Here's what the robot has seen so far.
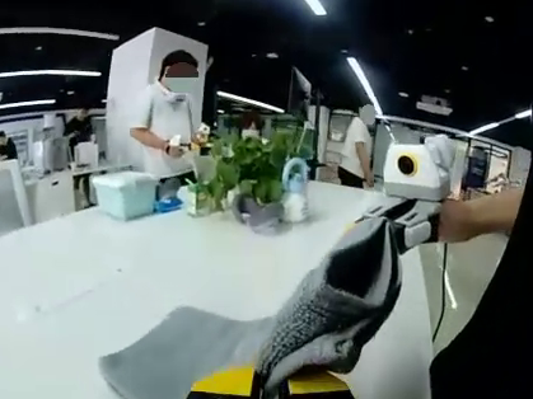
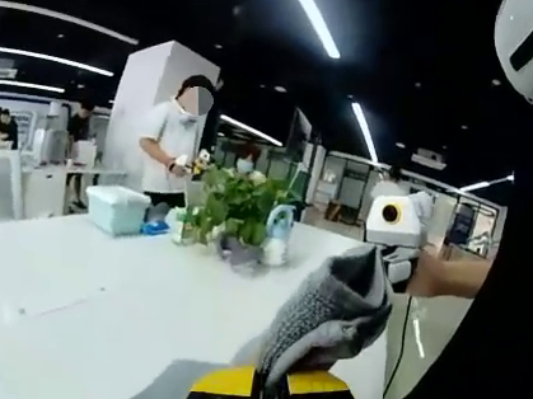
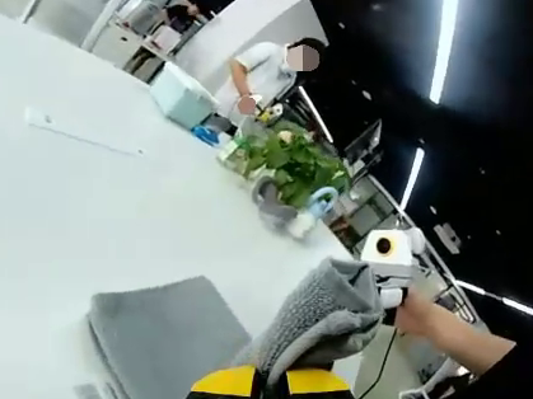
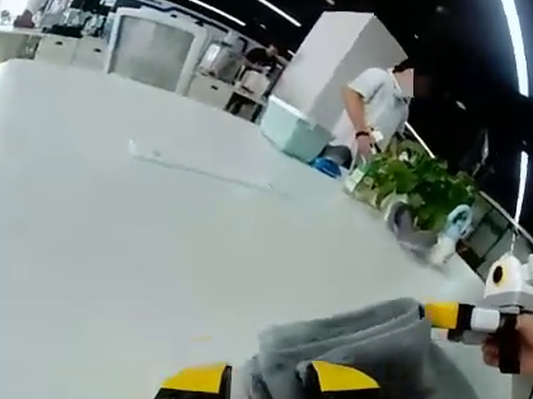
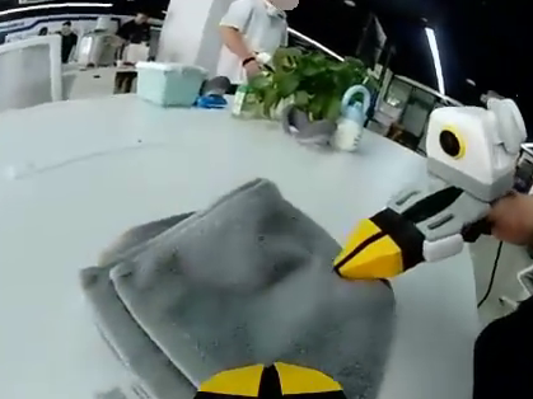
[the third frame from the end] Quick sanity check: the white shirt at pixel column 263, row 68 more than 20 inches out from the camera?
Yes.
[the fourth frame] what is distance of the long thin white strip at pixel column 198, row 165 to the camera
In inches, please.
Estimated at 15.2 inches.
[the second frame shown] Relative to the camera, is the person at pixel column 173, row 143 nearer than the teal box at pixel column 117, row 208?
No.
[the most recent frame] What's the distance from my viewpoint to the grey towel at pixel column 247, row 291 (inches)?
Its depth is about 5.9 inches.
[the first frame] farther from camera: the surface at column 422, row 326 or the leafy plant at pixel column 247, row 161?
The leafy plant at pixel column 247, row 161 is the more distant one.
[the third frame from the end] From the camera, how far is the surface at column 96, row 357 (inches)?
It's 5.6 inches away.
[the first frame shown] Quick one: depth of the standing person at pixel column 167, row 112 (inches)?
It's about 57.3 inches away.
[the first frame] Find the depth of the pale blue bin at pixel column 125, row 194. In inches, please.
I'd say 30.9 inches.
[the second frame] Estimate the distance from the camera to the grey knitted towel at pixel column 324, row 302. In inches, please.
4.3 inches or so.
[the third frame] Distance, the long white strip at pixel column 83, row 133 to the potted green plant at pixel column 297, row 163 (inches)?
Around 24.3 inches, point to point.
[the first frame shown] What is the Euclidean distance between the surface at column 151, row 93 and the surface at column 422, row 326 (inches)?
Around 65.1 inches, point to point.
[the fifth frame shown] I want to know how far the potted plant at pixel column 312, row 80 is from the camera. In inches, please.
27.9 inches or so.
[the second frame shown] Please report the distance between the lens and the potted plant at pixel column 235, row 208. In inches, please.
It's roughly 34.2 inches from the lens.
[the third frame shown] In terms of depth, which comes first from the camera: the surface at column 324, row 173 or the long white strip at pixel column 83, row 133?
Looks like the long white strip at pixel column 83, row 133.
